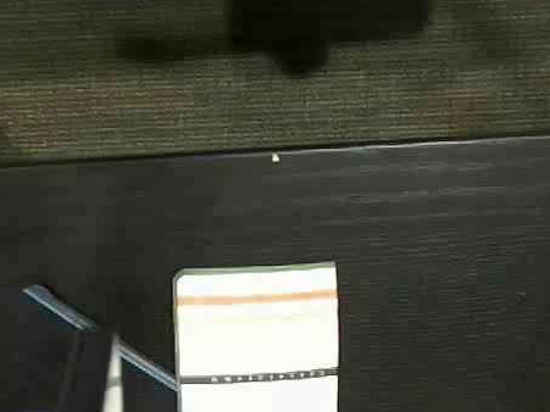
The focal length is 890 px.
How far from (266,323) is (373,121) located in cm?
91.5

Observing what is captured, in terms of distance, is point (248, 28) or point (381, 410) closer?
point (381, 410)

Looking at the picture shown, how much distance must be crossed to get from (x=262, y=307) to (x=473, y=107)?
97.4 centimetres

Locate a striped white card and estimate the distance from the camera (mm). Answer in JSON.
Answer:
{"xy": [259, 384], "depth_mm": 563}

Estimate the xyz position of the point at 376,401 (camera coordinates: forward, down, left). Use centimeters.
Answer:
(57.7, 12.7, -6.5)

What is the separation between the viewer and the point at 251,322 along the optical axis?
55.6 centimetres

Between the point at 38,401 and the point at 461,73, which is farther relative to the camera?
the point at 461,73

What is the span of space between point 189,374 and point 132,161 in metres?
0.139

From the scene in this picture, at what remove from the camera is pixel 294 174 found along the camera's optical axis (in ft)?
1.788

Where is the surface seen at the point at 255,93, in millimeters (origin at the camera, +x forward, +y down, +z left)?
(1404, -173, 33)

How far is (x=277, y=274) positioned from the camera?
0.553 meters

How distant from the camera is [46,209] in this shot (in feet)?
1.739

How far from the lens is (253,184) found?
0.543 meters

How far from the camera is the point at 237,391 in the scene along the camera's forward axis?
0.562 meters

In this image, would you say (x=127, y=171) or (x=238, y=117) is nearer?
(x=127, y=171)

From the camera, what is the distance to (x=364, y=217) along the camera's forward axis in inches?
21.82

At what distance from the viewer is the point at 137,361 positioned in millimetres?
552

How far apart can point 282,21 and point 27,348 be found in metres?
0.936
